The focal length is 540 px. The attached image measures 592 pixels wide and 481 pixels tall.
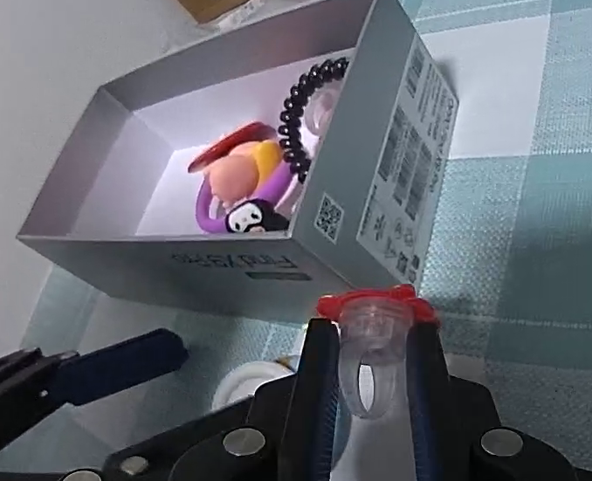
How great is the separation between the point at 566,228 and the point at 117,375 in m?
0.172

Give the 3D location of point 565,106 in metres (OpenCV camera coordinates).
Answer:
(0.093, -0.046, 0.167)

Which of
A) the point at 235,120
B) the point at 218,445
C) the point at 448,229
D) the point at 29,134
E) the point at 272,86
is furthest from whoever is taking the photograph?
the point at 29,134

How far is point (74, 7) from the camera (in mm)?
990

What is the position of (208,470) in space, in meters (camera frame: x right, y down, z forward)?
(-0.014, 0.034, 0.075)

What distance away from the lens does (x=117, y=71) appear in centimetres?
109.3

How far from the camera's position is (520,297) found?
0.146 meters

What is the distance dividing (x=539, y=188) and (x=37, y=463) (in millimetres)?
278

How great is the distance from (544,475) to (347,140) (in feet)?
0.324

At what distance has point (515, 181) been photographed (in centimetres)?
16.6

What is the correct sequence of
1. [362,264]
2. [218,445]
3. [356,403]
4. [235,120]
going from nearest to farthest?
[218,445], [356,403], [362,264], [235,120]

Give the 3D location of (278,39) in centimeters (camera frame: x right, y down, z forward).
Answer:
(-0.8, -7.8, 20.1)

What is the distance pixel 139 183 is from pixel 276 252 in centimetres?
18.4

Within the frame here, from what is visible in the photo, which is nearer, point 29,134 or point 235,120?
point 235,120

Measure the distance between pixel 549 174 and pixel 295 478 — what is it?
131mm

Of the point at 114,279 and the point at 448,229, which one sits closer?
the point at 448,229

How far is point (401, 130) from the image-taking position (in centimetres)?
16.3

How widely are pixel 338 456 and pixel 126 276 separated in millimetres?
115

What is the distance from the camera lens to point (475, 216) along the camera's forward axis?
0.556 ft

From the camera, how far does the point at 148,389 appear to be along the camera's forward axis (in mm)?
226

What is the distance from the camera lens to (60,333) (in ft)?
0.968

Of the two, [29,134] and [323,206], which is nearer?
[323,206]

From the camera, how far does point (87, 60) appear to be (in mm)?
1037
